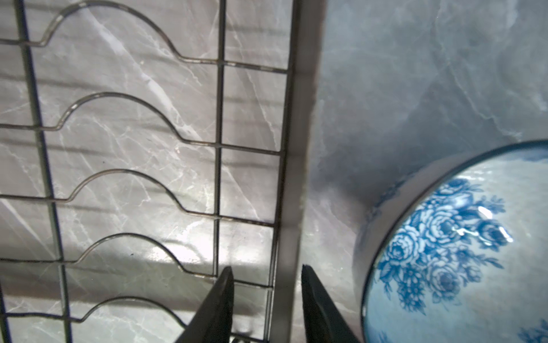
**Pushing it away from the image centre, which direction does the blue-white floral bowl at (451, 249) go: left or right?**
Right

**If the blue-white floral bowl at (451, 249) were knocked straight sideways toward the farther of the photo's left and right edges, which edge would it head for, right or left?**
Left

